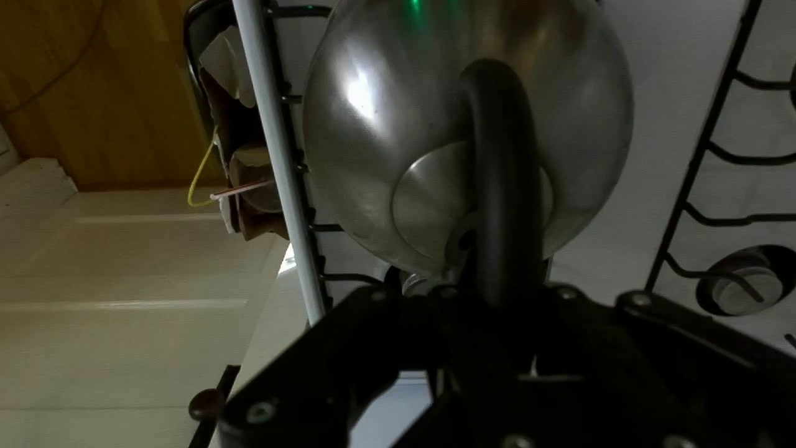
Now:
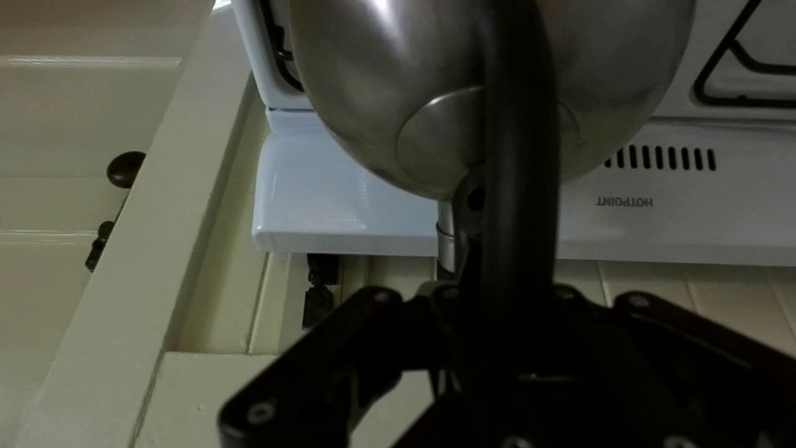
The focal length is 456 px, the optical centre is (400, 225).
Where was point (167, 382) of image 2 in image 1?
out of view
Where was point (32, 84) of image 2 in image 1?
[133, 326]
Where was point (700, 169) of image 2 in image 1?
hidden
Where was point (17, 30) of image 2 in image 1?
[126, 280]
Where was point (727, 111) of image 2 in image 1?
hidden
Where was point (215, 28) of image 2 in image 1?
[281, 292]
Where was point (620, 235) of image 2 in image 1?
out of view
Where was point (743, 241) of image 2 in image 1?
out of view
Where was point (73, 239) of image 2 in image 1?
out of view
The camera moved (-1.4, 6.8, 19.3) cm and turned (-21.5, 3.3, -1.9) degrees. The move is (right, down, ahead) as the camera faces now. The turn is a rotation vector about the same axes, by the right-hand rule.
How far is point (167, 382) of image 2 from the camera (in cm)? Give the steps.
Match in image 1: out of view, so can't triangulate
Depth by eye ≈ 37.3 cm
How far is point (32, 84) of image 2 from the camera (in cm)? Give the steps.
Match in image 1: (133, 326)
Lens distortion: small
Without the rotation = (133, 326) rotated by (21.5, -3.3, 1.9) degrees = (98, 144)
Parallax in x = 98 - 32 = 66 px
Pixels from centre = 98 - 400 = -302 px
Depth = (focal length * move right - pixels from centre * move ahead) / parallax = (456 * (-1.4) - (-302) * 19.3) / 66 = (-638.4 - (-5828.6)) / 66 = 5190.2 / 66 = 78.6 cm
